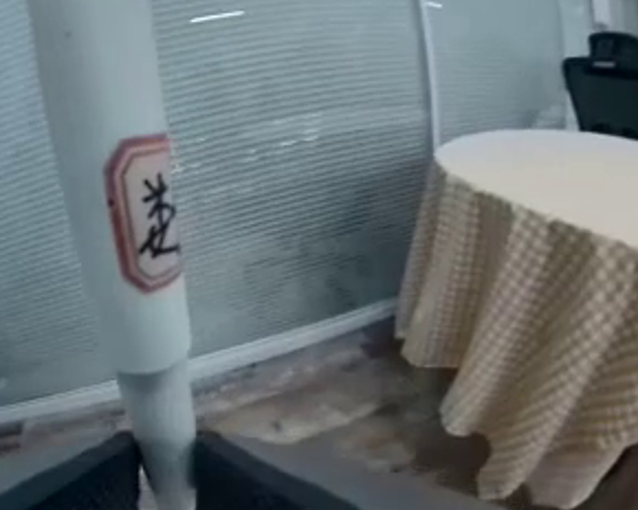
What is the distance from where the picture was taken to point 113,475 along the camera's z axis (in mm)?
67

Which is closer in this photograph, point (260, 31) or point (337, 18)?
point (260, 31)

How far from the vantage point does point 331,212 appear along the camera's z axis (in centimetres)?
117.5

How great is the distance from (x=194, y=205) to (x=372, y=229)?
667 mm

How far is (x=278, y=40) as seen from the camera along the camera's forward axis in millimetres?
879

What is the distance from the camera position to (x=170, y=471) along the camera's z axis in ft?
0.283

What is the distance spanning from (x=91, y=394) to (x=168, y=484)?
4.059 feet

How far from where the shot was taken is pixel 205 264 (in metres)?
1.014

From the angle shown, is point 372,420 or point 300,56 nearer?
point 300,56

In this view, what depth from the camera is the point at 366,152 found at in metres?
1.158

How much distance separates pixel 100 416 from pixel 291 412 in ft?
2.244

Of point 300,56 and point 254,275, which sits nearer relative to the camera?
point 300,56

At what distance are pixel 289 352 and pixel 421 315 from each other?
638 millimetres

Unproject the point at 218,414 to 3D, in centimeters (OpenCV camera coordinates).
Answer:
(-30.0, 53.6, 101.2)

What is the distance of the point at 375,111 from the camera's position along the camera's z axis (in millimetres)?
1118

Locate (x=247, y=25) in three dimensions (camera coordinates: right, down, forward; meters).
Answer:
(-0.145, -0.632, 0.819)

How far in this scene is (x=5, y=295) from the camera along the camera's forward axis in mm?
691

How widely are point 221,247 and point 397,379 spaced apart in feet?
2.474

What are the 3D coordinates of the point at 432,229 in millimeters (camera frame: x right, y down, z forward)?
(279, -62, 875)

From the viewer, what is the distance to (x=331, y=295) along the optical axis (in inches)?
52.18

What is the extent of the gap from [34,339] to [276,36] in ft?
4.014
